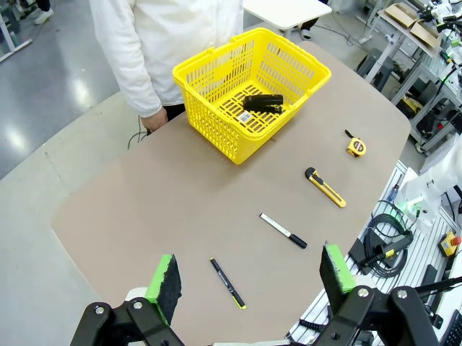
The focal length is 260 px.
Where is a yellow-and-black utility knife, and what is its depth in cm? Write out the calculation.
Position in the image: (325, 187)
Edges: (306, 169), (342, 207)
Span in pixels = sqrt((342 - 306)**2 + (207 - 169)**2) = 52 px
True span ~ 14.4 cm
Distance from the camera = focal length * true span / span in pixels = 260 * 14.4 / 52 = 72.0 cm
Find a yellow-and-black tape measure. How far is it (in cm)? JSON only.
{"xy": [356, 146], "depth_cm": 75.4}
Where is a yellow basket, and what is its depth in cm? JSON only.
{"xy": [253, 91], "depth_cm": 79.9}
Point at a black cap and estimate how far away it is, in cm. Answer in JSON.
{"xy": [297, 241], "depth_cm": 60.3}
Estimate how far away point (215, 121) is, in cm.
55.5
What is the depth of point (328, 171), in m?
0.715
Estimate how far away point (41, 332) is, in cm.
99.6
